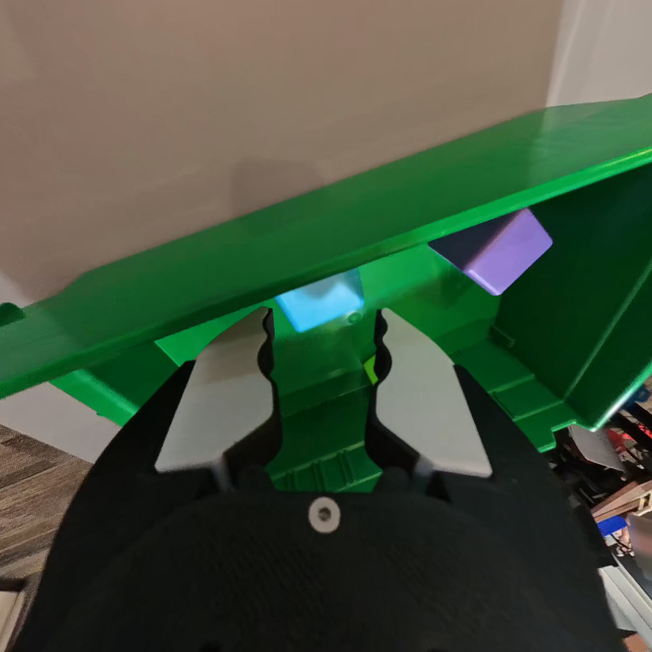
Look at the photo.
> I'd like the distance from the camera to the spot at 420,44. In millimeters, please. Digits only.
122
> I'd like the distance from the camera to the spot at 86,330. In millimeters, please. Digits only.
72
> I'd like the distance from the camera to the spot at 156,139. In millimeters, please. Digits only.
119
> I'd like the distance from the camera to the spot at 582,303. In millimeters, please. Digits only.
175
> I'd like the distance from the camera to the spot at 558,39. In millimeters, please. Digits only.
133
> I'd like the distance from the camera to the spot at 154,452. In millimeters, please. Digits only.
64
